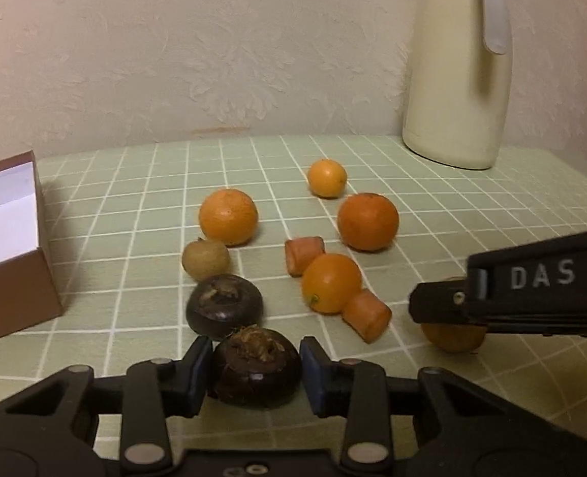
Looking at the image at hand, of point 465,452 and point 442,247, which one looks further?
point 442,247

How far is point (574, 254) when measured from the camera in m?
0.074

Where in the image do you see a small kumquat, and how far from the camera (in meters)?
(327, 178), 0.310 meters

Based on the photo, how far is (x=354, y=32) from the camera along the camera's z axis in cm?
44.0

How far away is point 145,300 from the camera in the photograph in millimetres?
204

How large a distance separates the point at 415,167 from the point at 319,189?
0.508 feet

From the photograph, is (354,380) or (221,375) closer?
(354,380)

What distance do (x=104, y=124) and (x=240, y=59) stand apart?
0.190 metres

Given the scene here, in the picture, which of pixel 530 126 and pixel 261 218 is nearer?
pixel 261 218

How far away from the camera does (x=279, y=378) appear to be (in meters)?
0.132

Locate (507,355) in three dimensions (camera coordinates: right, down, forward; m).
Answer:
(0.119, 0.062, 0.177)

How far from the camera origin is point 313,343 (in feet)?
0.435

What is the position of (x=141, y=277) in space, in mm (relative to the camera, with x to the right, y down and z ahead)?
(-95, 24, 221)

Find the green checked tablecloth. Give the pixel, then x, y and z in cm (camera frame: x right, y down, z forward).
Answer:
(125, 196), at (-15.0, -3.9, 31.5)

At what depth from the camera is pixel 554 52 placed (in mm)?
503

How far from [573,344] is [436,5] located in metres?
0.366

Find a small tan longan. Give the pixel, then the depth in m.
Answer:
(206, 259), 0.209 m

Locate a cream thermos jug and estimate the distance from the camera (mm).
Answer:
(460, 64), 356 mm

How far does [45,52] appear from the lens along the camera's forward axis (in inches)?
13.89

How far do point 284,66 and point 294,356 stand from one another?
0.404m

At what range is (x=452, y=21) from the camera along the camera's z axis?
34.0 cm
